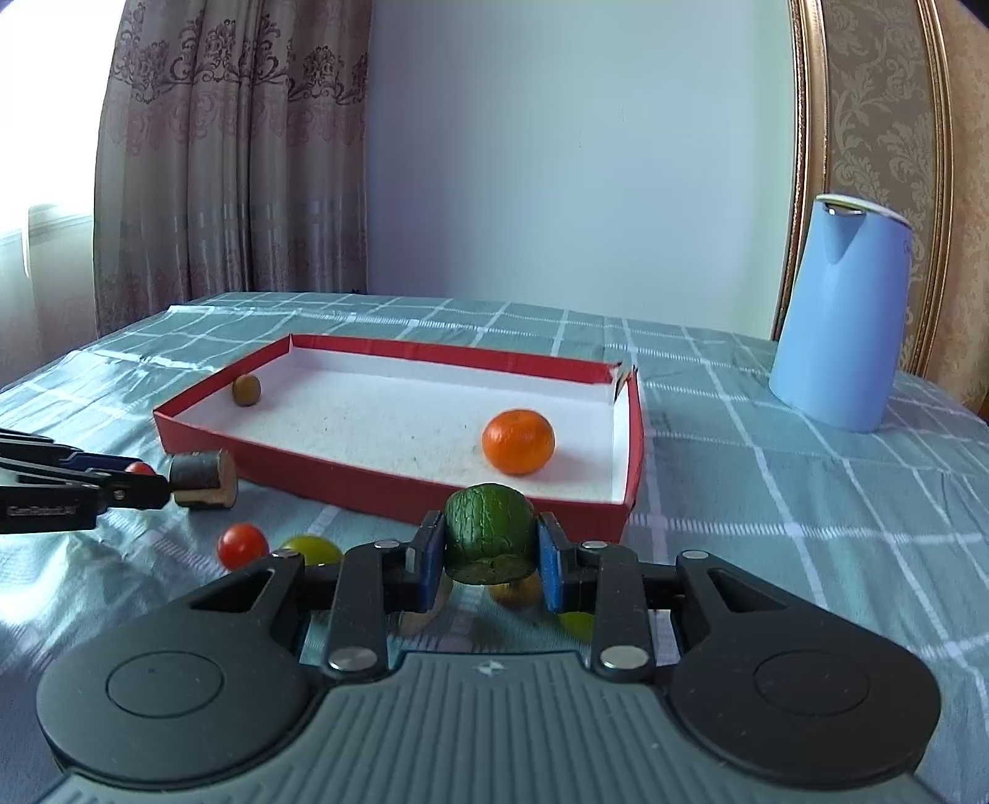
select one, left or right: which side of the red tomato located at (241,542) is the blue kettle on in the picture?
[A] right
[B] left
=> A
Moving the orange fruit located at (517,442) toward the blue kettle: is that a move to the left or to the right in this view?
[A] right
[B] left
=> A
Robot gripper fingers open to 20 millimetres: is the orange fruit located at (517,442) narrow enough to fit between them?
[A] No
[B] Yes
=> A
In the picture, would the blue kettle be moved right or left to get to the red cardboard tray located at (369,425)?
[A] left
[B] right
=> A
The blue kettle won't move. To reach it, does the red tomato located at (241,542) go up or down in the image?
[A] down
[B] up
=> B
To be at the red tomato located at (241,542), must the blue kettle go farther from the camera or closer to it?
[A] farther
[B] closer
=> B
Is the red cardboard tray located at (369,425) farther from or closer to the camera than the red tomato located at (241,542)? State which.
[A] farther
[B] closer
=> A
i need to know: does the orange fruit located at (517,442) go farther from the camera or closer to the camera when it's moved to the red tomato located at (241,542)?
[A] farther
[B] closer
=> B
